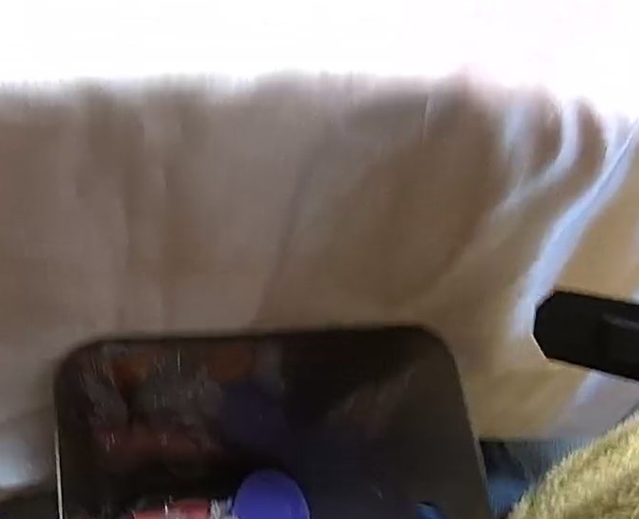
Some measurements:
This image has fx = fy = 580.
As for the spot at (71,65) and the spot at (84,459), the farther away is the spot at (84,459).
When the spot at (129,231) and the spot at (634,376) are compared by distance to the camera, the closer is the spot at (634,376).
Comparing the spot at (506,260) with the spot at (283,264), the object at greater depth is the spot at (506,260).
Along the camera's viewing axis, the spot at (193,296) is 20.8cm out.
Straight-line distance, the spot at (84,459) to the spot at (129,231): 11.1cm.
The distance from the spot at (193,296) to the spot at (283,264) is 3.6cm.
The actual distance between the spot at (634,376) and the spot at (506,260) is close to 11.8cm.
